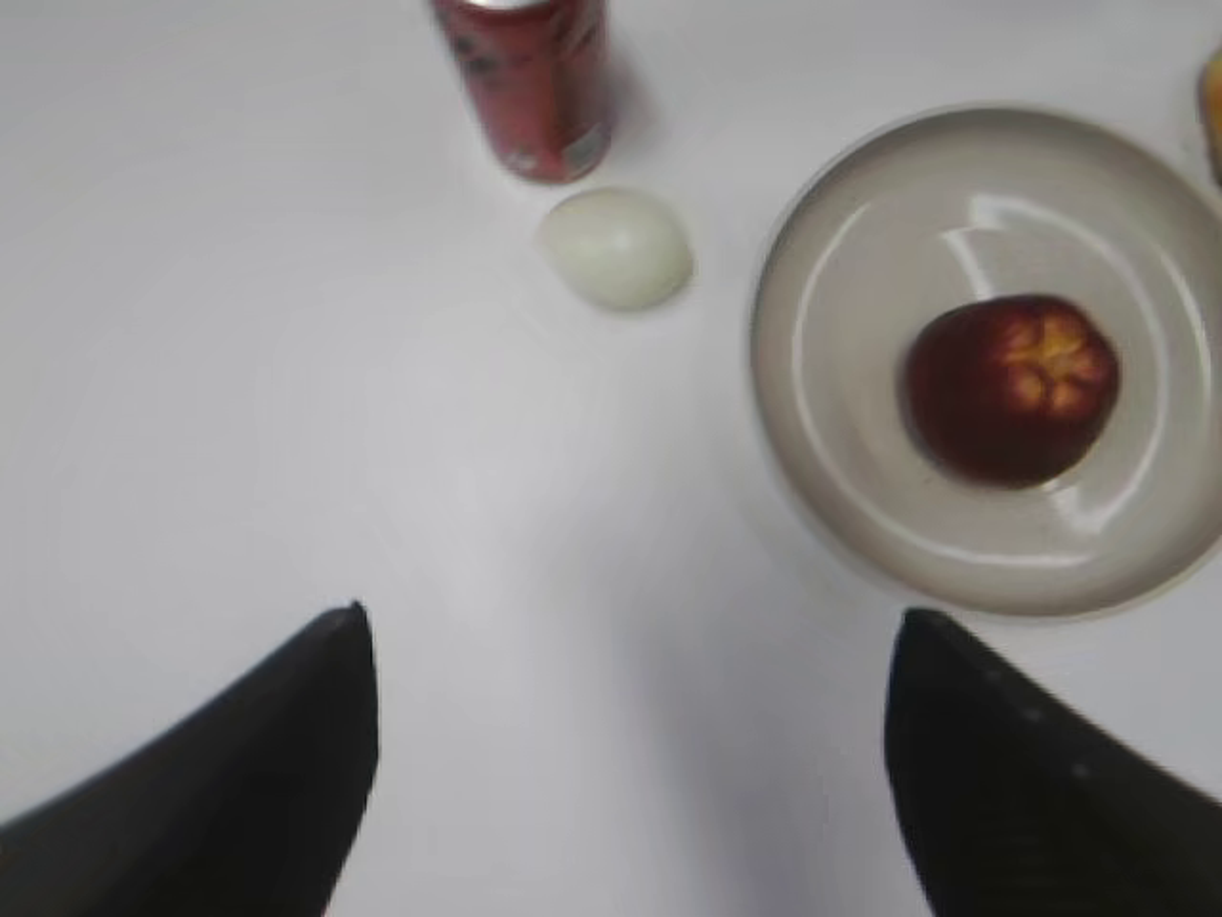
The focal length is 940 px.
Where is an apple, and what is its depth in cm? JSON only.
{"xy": [1012, 377], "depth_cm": 33.6}
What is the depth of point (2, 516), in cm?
40.1
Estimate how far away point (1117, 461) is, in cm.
39.9
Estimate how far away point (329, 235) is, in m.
0.41
